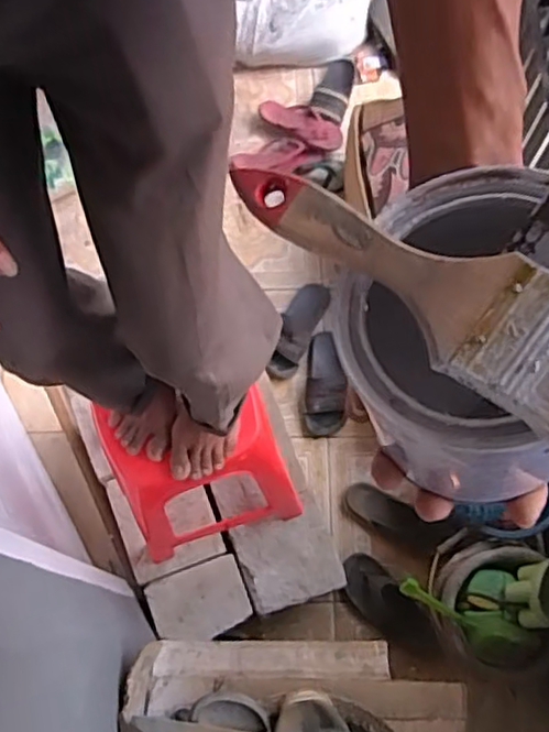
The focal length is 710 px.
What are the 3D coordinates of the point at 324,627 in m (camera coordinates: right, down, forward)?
(0.113, 0.599, 1.573)

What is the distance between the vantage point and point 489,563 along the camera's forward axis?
1405mm

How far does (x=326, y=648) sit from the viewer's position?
1120 millimetres

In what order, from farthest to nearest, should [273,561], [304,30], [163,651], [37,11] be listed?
[304,30], [273,561], [163,651], [37,11]

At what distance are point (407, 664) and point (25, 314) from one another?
1202 millimetres

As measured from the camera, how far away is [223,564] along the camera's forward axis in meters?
1.447

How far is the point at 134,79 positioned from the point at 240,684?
0.902 meters

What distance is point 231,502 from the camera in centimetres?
149.4

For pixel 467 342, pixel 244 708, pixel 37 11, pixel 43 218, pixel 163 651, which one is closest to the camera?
pixel 467 342

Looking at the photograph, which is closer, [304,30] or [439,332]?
[439,332]

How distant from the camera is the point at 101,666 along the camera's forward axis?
91.5 centimetres

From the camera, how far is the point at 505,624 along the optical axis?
4.321 ft

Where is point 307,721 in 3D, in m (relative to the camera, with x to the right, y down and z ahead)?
(0.048, 0.513, 0.975)

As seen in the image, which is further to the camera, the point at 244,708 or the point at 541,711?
the point at 541,711

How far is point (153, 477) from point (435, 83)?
0.785 meters

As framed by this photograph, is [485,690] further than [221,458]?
Yes

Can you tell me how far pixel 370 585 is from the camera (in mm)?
1579

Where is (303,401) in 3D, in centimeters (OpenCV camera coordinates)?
(6.9, 9.1, 175.3)

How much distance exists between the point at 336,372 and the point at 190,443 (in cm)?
78.1

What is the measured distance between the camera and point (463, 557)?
56.87 inches

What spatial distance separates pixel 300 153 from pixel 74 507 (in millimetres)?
1114

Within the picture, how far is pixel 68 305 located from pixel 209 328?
0.478 feet

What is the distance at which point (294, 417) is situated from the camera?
1747 millimetres
